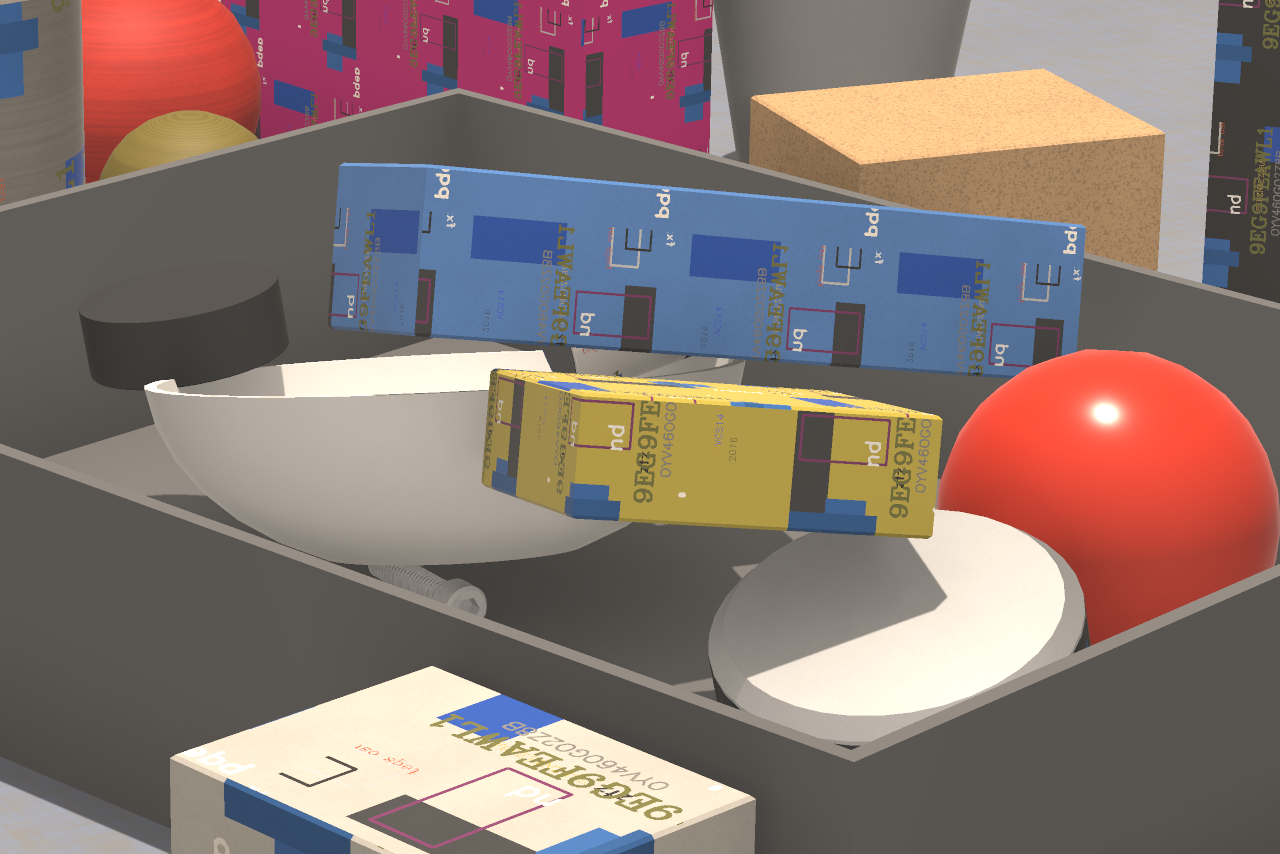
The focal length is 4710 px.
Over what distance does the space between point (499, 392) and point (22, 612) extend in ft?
0.39

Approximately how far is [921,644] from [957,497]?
7.6 cm

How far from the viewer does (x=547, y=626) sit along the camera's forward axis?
45.75 inches

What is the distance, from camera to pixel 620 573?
119.7 cm

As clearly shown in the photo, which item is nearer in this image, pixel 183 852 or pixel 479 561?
pixel 183 852

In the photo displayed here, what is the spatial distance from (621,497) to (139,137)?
411 millimetres

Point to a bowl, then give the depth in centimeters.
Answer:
(373, 456), 109.8 centimeters

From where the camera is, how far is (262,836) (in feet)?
2.99

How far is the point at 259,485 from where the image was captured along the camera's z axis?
1.12 metres

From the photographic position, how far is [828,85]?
4.905 ft

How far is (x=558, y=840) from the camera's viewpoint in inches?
35.07

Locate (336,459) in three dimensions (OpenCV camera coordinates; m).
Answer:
(-0.071, 0.008, 1.101)

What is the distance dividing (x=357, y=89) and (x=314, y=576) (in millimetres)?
563

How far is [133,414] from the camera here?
1.29m

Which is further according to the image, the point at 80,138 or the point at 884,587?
the point at 80,138

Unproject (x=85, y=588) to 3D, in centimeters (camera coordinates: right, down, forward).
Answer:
(-12.4, 3.6, 105.1)

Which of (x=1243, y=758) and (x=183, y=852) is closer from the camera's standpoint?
(x=183, y=852)

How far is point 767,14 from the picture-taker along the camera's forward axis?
149.2 cm
